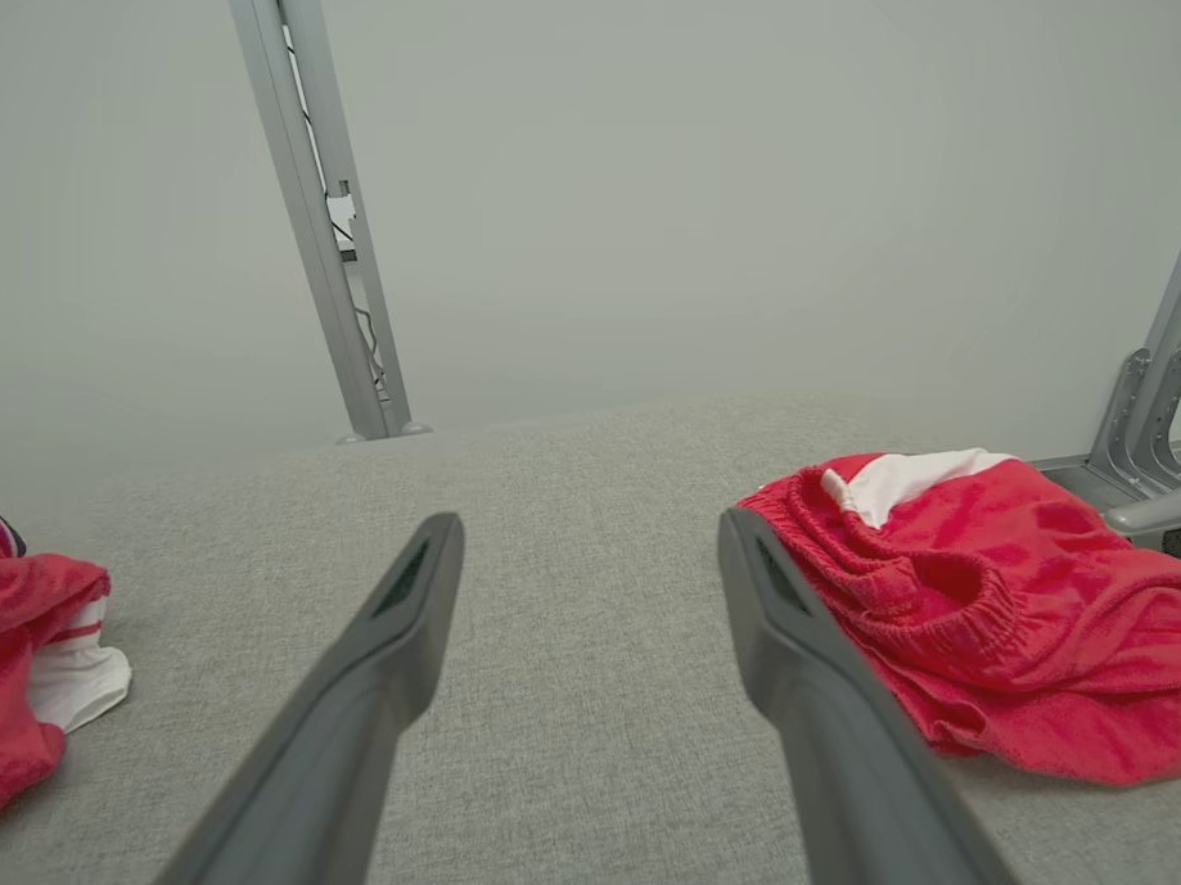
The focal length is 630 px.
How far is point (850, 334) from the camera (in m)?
0.761
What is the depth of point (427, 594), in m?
0.086
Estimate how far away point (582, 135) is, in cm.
61.8
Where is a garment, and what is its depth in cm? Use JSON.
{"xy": [1053, 651], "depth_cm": 19.2}
